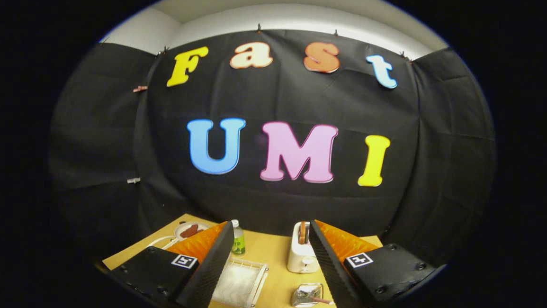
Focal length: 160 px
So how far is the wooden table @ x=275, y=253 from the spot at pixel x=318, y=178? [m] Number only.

0.447

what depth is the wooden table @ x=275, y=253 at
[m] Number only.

0.528

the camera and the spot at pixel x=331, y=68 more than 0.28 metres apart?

Yes

